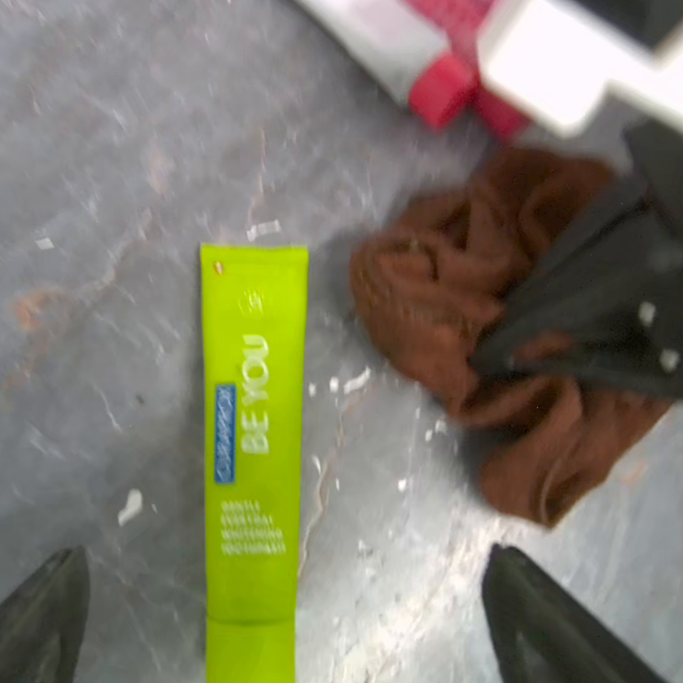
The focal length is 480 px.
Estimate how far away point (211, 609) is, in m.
0.158
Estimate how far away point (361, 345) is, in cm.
20.6
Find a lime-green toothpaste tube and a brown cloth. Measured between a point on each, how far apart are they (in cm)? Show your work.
Lime-green toothpaste tube: at (252, 279), depth ≈ 19.6 cm
Brown cloth: at (433, 272), depth ≈ 19.2 cm
Gap in the image plane ≈ 7.2 cm
Depth gap = 19.6 - 19.2 = 0.4 cm
Total distance = sqrt(gap in the image plane^2 + depth gap^2) = sqrt(7.2^2 + 0.4^2) = 7.2 cm
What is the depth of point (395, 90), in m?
0.233
